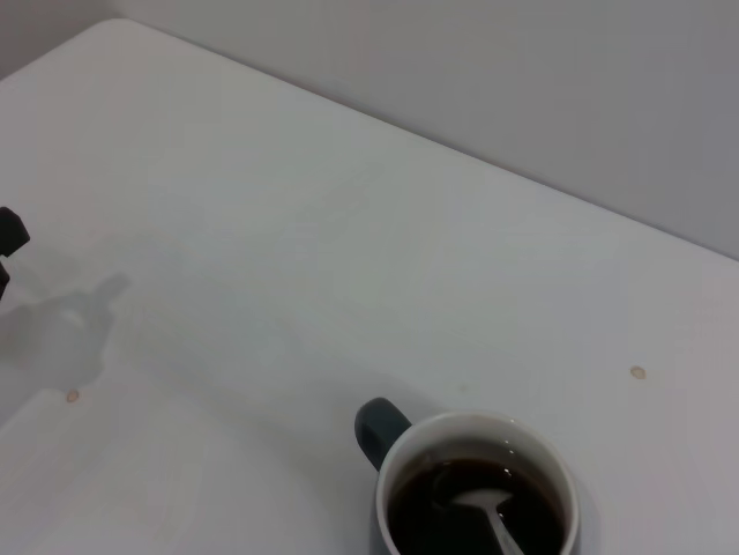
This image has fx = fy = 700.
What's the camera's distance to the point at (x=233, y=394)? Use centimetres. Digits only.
40.9

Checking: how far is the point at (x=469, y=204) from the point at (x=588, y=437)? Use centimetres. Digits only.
19.0

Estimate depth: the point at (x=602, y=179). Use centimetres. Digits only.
47.2

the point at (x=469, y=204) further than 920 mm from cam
no

